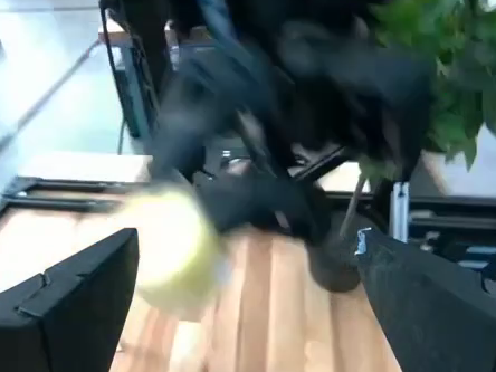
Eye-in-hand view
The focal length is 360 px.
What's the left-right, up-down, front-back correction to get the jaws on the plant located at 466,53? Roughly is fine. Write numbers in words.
right by eighteen centimetres, up by six centimetres and forward by twenty centimetres

